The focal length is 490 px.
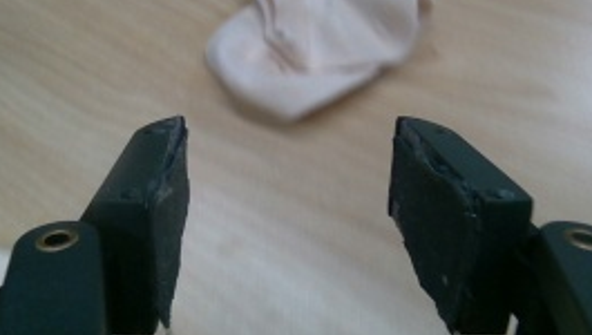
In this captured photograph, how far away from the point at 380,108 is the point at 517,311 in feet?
0.464

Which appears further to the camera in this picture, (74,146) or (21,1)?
(21,1)

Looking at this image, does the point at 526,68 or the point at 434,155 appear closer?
the point at 434,155

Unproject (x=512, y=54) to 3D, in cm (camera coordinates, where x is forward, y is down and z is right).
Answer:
(22.6, -5.2, 9.8)

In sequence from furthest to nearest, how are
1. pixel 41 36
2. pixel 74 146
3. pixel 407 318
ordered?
1. pixel 41 36
2. pixel 74 146
3. pixel 407 318

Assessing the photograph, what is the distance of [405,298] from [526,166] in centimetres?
7.2

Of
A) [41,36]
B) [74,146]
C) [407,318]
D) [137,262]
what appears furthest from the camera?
[41,36]

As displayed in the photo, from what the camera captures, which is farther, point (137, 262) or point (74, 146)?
point (74, 146)

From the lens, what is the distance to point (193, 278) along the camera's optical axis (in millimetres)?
170

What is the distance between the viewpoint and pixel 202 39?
9.51 inches

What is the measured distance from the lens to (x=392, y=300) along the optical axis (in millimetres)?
164

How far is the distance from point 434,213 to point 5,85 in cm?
22.6

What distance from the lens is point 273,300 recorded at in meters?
0.164

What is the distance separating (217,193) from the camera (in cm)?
18.9

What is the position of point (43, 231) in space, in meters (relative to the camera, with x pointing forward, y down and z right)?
(0.068, 0.009, -0.036)

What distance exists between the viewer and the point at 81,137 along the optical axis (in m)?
0.208

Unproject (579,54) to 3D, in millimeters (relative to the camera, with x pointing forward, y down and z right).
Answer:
(225, -51, 126)

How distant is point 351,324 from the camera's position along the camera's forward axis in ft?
0.524

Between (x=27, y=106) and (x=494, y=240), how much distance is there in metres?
0.217

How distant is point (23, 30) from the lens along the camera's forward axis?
0.253 meters

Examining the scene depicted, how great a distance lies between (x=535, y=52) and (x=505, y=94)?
3.2 centimetres

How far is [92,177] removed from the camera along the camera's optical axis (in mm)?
195

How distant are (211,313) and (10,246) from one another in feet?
0.275
